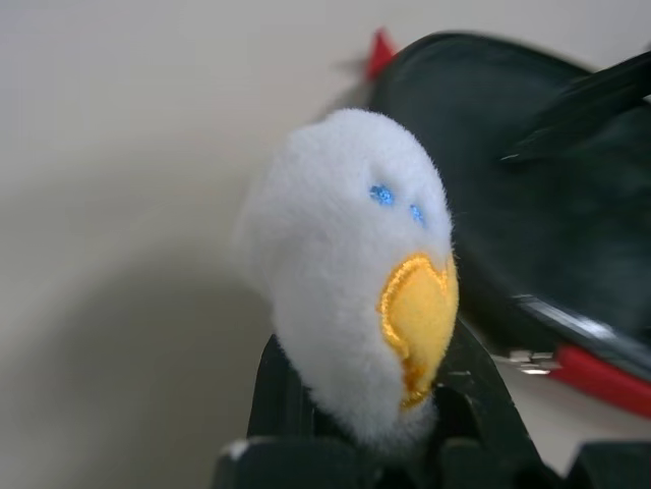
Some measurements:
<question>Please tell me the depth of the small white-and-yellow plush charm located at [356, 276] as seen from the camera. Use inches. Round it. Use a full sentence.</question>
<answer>In this image, the depth of the small white-and-yellow plush charm located at [356, 276] is roughly 2 inches.</answer>
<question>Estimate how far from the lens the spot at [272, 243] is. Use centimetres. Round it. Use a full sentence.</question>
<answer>The z-distance from the camera to the spot at [272, 243] is 7 centimetres.</answer>
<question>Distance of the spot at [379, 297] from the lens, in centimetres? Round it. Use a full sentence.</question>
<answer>From where the picture was taken, the spot at [379, 297] is about 6 centimetres away.</answer>
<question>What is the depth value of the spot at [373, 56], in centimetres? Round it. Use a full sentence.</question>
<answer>The range from the camera to the spot at [373, 56] is 20 centimetres.</answer>
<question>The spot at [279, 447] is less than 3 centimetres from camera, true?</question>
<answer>no</answer>
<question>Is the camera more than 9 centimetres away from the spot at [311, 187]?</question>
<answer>no</answer>
